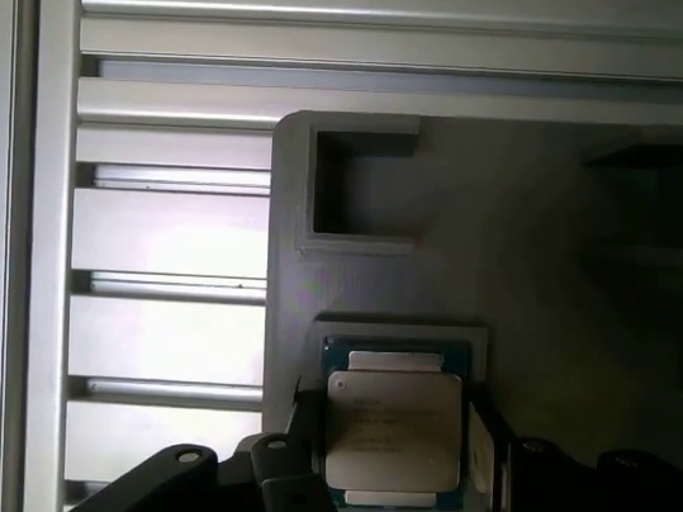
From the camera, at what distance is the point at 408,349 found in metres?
0.162

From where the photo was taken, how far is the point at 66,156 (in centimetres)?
18.6

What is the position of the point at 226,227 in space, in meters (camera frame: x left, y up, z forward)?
(0.042, 0.010, 0.184)

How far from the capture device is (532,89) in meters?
0.178

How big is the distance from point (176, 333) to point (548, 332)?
134mm

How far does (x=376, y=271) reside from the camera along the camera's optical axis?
174 mm

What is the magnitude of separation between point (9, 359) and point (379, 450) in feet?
0.466

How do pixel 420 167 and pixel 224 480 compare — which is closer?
pixel 224 480

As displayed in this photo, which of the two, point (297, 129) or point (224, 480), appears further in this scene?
point (297, 129)

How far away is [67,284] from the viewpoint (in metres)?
0.188

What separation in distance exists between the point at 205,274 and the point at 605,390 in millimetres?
149

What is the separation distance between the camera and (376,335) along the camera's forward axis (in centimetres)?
16.6

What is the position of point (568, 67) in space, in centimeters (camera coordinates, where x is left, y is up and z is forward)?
(-8.1, 6.8, 17.6)

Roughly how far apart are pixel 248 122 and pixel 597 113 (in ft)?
0.411

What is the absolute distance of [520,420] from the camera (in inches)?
6.88

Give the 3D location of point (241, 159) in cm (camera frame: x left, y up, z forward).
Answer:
(3.6, 3.5, 18.3)

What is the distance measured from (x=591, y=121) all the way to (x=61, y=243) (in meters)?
0.198

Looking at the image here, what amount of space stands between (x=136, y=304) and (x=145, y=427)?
4.6 centimetres

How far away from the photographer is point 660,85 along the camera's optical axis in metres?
0.175

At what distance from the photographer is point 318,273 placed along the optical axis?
6.89 inches

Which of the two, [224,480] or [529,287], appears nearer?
[224,480]
